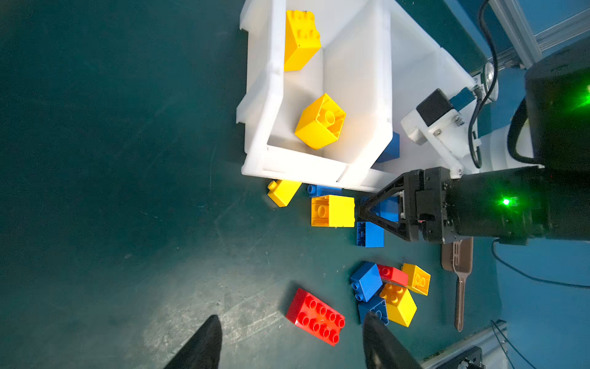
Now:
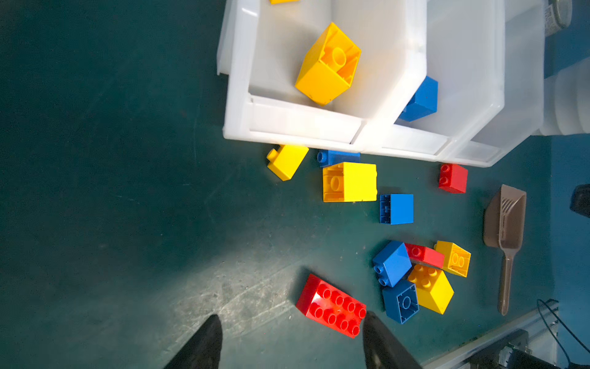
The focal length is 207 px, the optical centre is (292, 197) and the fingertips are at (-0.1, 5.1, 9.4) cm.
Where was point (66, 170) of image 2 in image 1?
[105, 191]
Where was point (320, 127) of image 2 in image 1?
[315, 169]
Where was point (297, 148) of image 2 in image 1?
[292, 182]
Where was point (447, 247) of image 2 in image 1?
[411, 269]
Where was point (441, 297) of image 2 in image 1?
[406, 312]
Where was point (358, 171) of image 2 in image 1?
[340, 203]
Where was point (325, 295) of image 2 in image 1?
[311, 306]
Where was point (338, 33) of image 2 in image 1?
[329, 101]
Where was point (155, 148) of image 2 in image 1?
[179, 176]
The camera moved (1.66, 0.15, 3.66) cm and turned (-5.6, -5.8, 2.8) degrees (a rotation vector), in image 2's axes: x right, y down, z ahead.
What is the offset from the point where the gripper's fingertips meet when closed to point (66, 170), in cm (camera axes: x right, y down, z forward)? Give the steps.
Match in image 1: (105, 191)
Lens distortion: small
With the camera's turn undone = (105, 191) rotated by (5.6, 5.8, -2.8) degrees = (139, 180)
Shift in x = 139 - 66 = 73 px
Pixels from centre = 139 - 292 = -153 px
Depth = (focal length · move right - pixels from centre · move ahead) / shift = (207 · 1.66 - (-153) · 3.66) / 73 = (343.62 - (-559.98)) / 73 = 903.6 / 73 = 12.4 cm
Right of the camera = (x - centre x) · depth / focal length = (66 - 292) · 12.4 / 207 = -13.5 cm
Down from the camera = (y - centre y) · depth / focal length = (170 - 197) · 12.4 / 207 = -1.6 cm
From the fingertips = (right, down, depth) - fingertips = (-13.5, -1.6, 12.4) - (-0.1, 5.1, 9.4) = (-13.4, -6.7, 3.0) cm
Would the fingertips close on that exact spot? no
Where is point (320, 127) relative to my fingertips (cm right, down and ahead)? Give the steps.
Match in image 1: (315, 169)
Lens distortion: small, but non-square pixels can throw off triangulation
Depth ≈ 15.3 cm
Right of the camera ≈ 2.1 cm
Down from the camera ≈ -4.9 cm
From the fingertips = (right, down, depth) - fingertips = (2.1, -4.9, 15.3) - (-0.1, 5.1, 9.4) = (2.2, -10.0, 5.9) cm
Would the fingertips close on that exact spot? no
